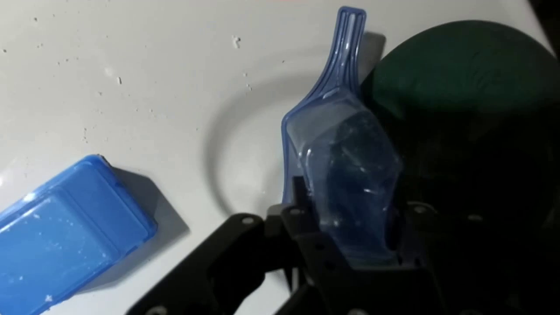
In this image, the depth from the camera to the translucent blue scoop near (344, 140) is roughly six inches.
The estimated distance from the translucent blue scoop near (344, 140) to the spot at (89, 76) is six inches.
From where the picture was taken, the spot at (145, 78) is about eight inches away.
